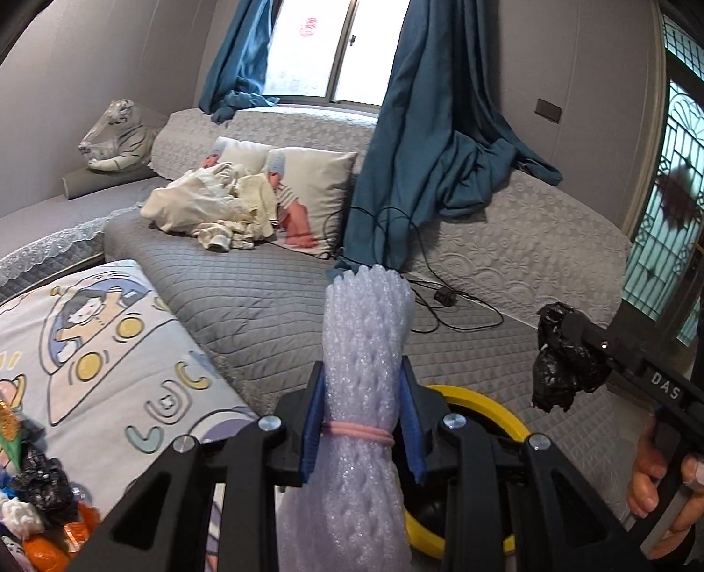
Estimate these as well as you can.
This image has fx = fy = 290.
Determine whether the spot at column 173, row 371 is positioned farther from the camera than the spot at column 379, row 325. yes
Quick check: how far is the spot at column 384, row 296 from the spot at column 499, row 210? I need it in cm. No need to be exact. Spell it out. ninety centimetres
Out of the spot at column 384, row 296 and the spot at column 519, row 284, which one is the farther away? the spot at column 519, row 284
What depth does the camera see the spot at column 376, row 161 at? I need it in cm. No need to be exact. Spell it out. ninety-one centimetres
